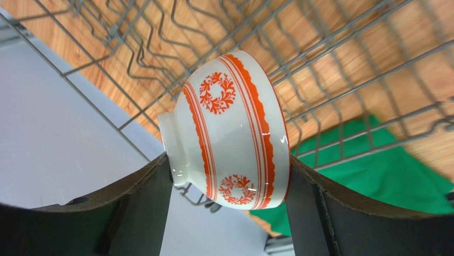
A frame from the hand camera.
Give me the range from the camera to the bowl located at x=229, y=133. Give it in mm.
Roughly 121 millimeters.

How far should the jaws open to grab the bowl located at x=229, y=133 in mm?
68 millimeters wide.

